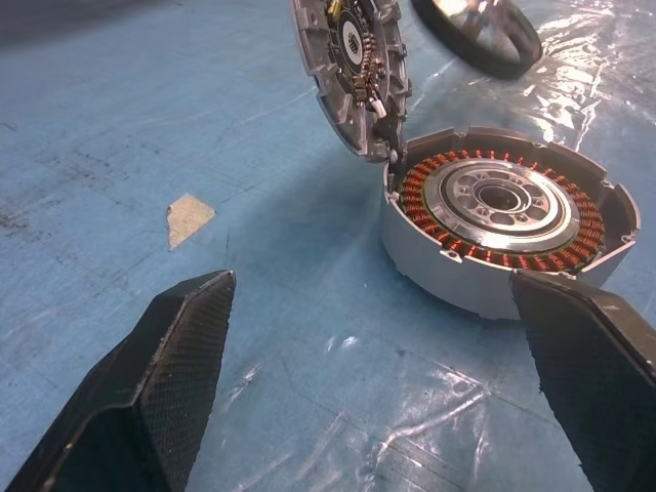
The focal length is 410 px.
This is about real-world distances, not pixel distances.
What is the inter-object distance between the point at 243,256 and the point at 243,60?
0.737ft

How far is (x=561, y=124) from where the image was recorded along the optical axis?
262 mm

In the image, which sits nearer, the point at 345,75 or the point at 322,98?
the point at 322,98

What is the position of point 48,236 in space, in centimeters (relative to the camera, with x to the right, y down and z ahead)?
(-12.6, -0.5, 18.0)

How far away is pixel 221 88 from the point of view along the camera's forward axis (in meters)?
0.290

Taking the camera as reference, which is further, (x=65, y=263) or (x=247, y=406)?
(x=65, y=263)

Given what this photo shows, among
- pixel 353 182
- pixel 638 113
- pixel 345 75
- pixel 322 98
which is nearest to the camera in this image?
pixel 322 98

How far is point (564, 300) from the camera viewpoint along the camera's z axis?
80mm

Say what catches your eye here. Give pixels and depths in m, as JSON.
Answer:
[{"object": "housing", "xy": [501, 206], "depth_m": 0.155}]

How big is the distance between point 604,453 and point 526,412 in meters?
0.061

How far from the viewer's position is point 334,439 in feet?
0.393

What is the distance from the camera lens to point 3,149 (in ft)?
0.754

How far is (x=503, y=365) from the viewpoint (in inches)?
5.42

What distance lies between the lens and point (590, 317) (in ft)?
0.237

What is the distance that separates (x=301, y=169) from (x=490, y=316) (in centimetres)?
12.5

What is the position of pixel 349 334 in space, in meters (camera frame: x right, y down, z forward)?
(0.007, 0.031, 0.146)

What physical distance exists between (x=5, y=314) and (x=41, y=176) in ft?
0.306

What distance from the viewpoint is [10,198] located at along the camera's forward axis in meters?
0.199
